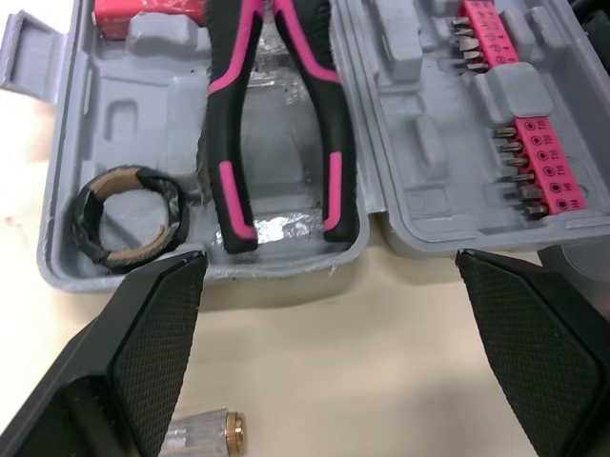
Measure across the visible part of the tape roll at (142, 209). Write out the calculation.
Actual size ≈ 4.2 cm
Endpoints: (75, 244), (179, 190)
Size in pixels = √((179 - 75)² + (244 - 190)²) = 117 px
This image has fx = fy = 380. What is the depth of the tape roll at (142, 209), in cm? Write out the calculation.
Depth = focal length × actual size / size in pixels = 380 × 4.2 / 117 = 13.6 cm
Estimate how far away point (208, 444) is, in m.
0.129
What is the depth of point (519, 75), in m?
0.173
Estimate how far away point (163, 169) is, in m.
0.162
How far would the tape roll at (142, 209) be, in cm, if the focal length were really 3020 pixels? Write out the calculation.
Depth = focal length × actual size / size in pixels = 3020 × 4.2 / 117 = 108.4 cm
